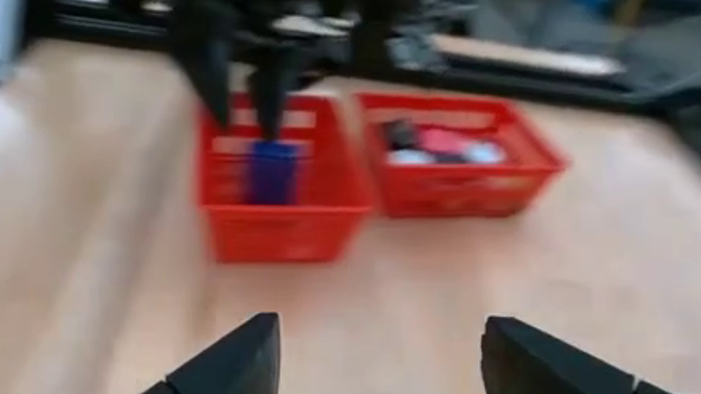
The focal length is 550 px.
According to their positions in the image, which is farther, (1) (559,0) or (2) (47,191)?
(1) (559,0)

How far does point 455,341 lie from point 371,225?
118mm

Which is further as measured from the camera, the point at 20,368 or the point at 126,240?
the point at 126,240

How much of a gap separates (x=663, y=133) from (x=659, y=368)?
39.3 centimetres

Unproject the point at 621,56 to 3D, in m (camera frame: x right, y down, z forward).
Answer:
(1.474, -0.763, 3.071)

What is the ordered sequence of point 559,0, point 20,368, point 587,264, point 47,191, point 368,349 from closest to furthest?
1. point 20,368
2. point 368,349
3. point 47,191
4. point 587,264
5. point 559,0

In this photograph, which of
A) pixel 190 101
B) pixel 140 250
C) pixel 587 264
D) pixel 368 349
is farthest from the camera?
pixel 190 101

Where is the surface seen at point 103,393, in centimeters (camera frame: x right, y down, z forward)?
(-12.9, 10.2, 26.8)

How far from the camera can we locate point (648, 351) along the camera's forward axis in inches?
14.24

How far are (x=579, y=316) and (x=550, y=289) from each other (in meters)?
0.028

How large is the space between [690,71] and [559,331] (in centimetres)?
328.4

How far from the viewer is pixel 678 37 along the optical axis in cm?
347.8

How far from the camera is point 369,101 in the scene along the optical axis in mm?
473

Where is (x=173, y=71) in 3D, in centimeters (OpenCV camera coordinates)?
(-18.7, -13.2, 57.4)

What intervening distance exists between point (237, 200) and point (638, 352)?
30.2 centimetres

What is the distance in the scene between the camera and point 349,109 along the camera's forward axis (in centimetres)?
56.9

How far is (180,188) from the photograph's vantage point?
417 mm

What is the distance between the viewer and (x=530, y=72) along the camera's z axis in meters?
0.702

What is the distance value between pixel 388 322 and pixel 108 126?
30.5 centimetres

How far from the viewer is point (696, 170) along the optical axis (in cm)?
59.3

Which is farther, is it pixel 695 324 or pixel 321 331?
pixel 695 324

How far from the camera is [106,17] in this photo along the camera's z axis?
62.0cm

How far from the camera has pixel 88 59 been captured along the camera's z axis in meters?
0.566
